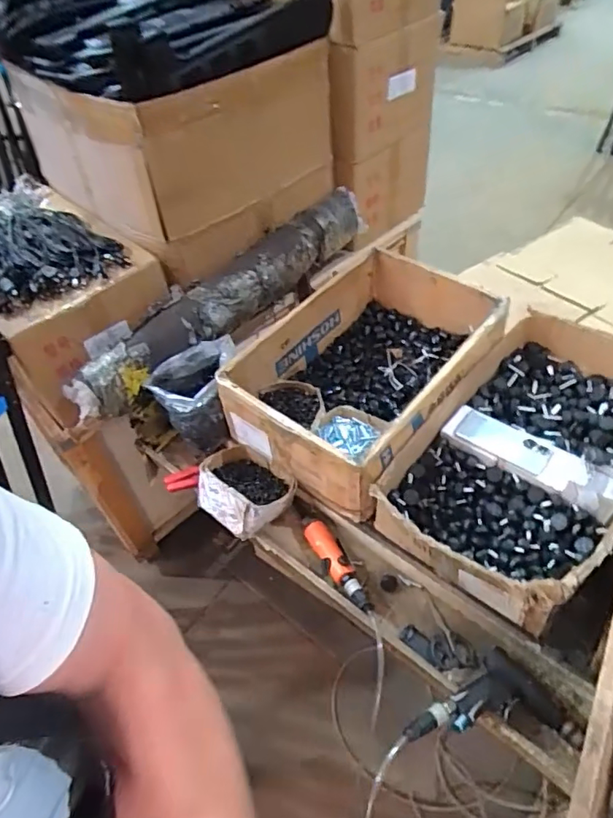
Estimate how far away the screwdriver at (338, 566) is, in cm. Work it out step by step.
Edge pixels: (308, 520), (369, 613)
True size across the view ≈ 19.7 cm
Size in pixels = sqrt((369 - 308)^2 + (613 - 520)^2) = 111 px
Focal length ≈ 530 px
Distance from the camera = focal length * true size / size in pixels = 530 * 19.7 / 111 = 94.1 cm
